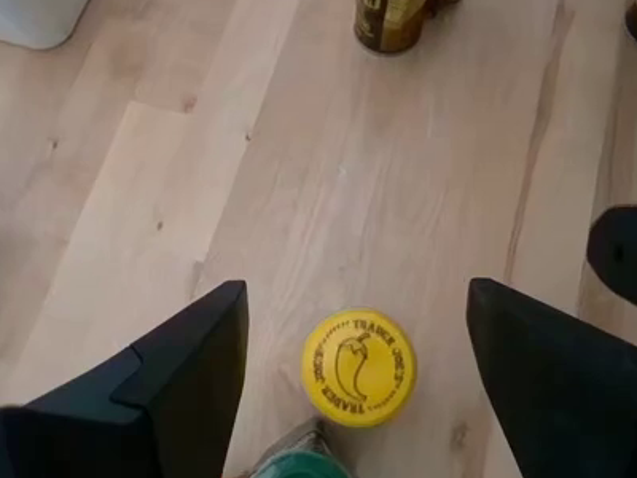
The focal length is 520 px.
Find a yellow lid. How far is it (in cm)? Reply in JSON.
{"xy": [357, 352], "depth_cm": 21.4}
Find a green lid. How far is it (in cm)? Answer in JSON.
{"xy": [301, 475], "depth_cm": 20.2}
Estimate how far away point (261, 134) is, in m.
0.363
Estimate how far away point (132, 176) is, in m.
0.359
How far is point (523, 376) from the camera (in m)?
0.082
